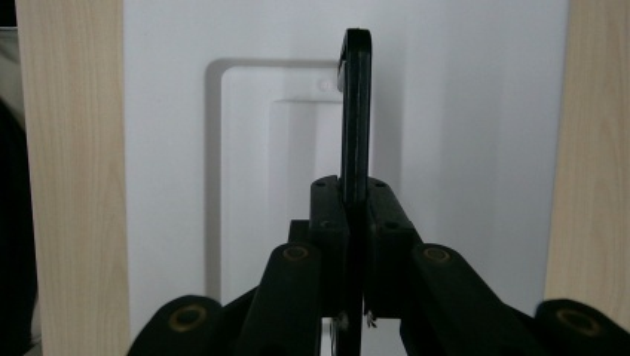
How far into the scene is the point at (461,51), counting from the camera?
266 mm.
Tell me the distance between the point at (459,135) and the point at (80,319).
367 mm.
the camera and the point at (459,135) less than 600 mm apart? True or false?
True.
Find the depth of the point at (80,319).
283 mm.
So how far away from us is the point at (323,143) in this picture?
271 mm.
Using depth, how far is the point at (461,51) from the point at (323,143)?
138 mm.
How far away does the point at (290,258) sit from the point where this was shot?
71 mm.
